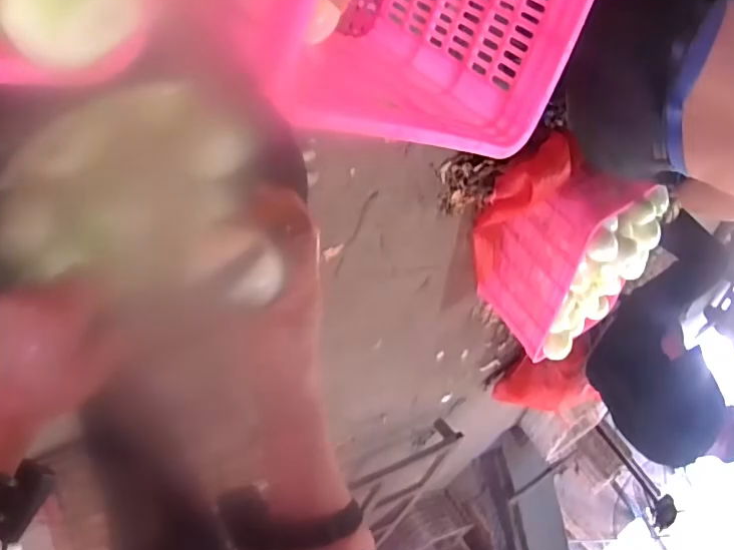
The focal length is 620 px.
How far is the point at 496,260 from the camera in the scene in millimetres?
1587

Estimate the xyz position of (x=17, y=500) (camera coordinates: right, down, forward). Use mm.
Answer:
(-245, 175, 382)

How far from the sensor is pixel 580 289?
150.5 cm

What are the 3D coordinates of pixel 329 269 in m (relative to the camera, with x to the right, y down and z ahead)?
(-0.080, -0.012, 1.313)

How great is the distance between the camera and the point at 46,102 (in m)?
0.443

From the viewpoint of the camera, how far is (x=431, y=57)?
2.352 ft

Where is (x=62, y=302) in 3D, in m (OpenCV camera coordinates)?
(-0.213, 0.021, 0.398)

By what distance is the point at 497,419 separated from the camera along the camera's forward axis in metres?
2.745

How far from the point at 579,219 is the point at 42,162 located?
1.166m

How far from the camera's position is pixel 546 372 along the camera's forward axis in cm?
212.7

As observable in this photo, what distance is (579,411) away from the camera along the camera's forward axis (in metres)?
2.874

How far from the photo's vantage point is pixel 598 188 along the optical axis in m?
1.331

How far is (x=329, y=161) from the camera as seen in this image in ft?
3.697
